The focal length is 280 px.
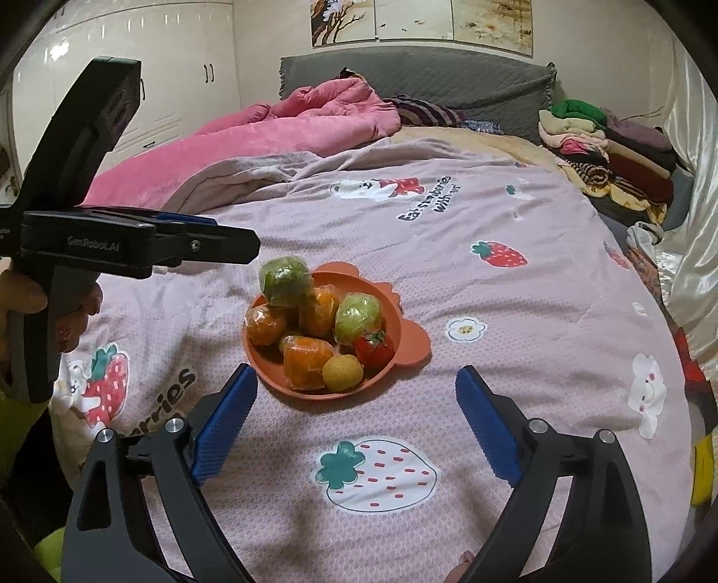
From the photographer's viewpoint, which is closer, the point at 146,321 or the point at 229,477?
the point at 229,477

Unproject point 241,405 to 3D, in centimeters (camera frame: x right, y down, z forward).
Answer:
(-4.5, 4.3, 9.6)

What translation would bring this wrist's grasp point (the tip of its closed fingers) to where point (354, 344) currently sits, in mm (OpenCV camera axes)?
(-2, 0, 76)

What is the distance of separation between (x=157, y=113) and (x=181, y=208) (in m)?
2.301

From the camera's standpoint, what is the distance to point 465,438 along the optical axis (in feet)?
0.521

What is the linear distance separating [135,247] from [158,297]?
255 millimetres

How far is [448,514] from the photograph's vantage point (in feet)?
0.395

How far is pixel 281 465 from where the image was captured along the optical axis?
155mm

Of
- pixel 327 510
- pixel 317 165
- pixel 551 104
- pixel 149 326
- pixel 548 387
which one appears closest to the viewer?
pixel 327 510

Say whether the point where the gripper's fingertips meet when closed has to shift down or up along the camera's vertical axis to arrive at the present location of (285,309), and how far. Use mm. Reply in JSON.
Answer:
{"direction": "up", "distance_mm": 25}

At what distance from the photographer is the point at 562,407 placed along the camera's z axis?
0.161 meters

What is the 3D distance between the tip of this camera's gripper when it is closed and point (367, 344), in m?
0.065

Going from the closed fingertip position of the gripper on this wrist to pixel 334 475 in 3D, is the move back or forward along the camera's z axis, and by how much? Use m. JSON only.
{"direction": "forward", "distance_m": 0.021}

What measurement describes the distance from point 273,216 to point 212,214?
0.126 metres

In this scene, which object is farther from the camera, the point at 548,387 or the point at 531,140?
the point at 531,140

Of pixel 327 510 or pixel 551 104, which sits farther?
pixel 551 104

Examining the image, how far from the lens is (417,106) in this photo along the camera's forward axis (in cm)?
131.5

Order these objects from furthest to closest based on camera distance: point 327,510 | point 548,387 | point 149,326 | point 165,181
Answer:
point 165,181 > point 149,326 > point 548,387 > point 327,510

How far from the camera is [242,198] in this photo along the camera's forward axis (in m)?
0.473

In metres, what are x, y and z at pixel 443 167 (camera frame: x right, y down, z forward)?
(0.206, -0.300, 0.575)

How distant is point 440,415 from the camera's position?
172 millimetres

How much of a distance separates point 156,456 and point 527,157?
1227 millimetres

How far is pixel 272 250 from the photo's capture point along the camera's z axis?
1.087 ft

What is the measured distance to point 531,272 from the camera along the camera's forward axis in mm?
280

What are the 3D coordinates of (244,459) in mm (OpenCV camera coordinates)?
(-77, 114, 157)

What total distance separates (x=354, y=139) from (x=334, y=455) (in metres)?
0.848
